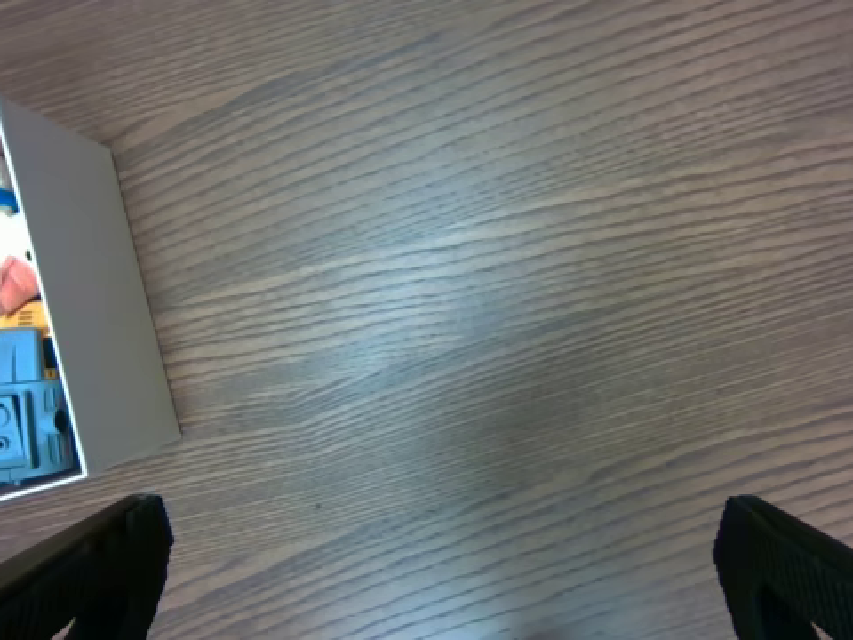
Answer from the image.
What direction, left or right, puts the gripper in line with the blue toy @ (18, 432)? Left.
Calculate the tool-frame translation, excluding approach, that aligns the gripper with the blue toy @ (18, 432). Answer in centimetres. 21.4 cm left / 10.4 cm down.
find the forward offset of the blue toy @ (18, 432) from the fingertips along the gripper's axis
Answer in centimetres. 16.8 cm.
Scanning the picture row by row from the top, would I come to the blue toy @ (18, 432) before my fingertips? Yes.
